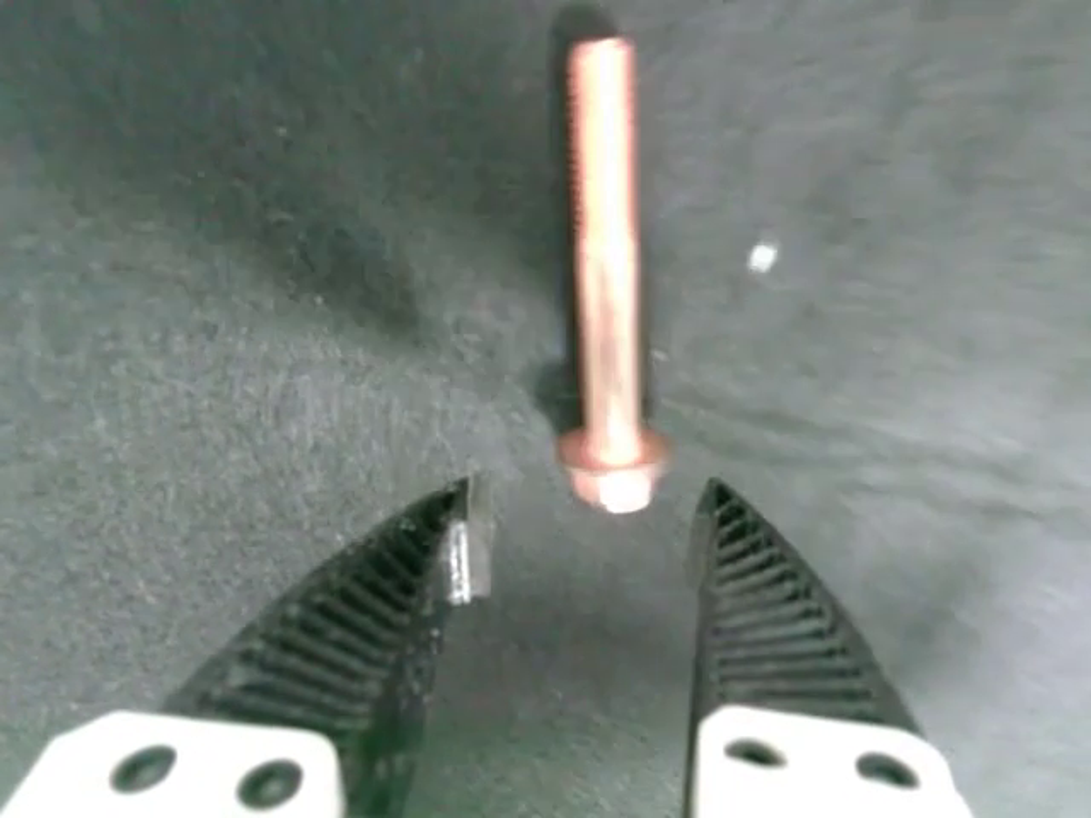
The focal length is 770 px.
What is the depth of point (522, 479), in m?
0.14
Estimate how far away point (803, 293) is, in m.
0.12
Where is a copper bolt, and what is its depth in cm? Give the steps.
Location: (600, 290)
Edge pixels: (582, 42), (616, 511)
Span in pixels = √((616 − 582)² + (511 − 42)²) = 470 px
True span ≈ 7.5 cm
Depth = focal length × true span / span in pixels = 770 × 7.5 / 470 = 12.3 cm
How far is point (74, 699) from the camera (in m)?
0.18
